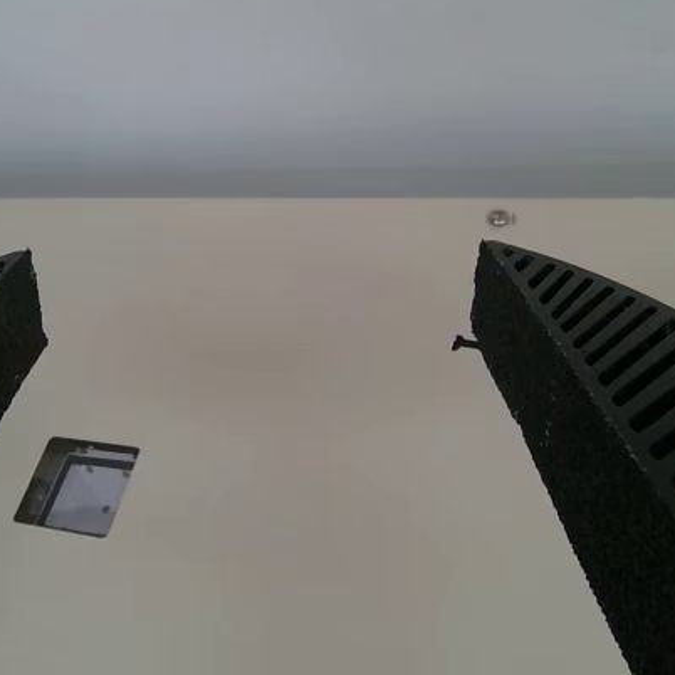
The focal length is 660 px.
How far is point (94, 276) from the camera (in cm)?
47.9
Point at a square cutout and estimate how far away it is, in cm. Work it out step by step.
Location: (79, 482)
Edges: (68, 531), (85, 441)
Span in the image = sqrt((85 - 68)^2 + (531 - 441)^2) = 92 px
Physical span: about 5.2 cm
Depth = focal length * physical span / span in the image = 660 * 5.2 / 92 = 37.3 cm
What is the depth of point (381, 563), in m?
0.31
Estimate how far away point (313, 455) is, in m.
0.35
